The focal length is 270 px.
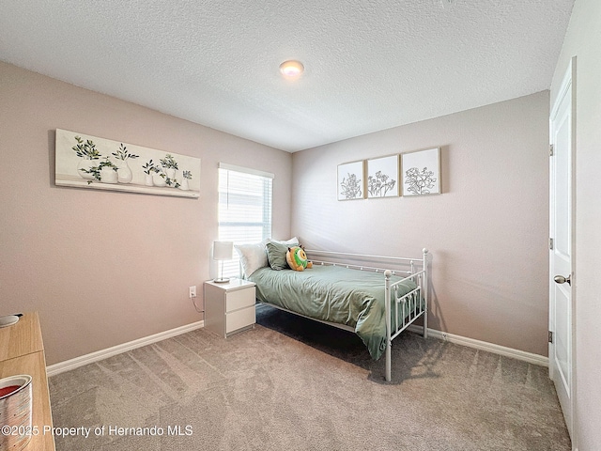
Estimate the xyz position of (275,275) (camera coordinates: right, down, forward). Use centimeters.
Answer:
(-28, 56, 303)

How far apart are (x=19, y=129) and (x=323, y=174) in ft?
9.99

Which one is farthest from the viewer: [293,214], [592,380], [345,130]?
[293,214]

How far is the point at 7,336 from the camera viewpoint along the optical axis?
4.17 ft

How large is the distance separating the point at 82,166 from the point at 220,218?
1.42m

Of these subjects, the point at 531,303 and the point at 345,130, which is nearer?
the point at 531,303

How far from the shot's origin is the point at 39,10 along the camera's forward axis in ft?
4.88

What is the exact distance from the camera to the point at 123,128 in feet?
8.30

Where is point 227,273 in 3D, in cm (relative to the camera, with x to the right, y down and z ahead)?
(-92, 61, 341)

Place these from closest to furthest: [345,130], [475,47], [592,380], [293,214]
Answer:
1. [592,380]
2. [475,47]
3. [345,130]
4. [293,214]

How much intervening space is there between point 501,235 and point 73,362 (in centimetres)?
387

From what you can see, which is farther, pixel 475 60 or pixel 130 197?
pixel 130 197

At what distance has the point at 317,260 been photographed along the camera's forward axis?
12.8 feet

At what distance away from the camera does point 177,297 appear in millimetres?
2920

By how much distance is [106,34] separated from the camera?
1.67m

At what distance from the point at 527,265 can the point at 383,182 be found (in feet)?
5.16

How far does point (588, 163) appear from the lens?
122 centimetres

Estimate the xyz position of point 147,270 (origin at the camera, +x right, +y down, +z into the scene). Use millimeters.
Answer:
(-1521, 445, 2695)

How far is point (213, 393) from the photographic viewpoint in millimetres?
1899

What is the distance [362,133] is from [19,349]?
11.3ft

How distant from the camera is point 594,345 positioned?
1128mm

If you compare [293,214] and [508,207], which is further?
[293,214]

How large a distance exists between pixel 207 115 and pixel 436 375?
3210mm
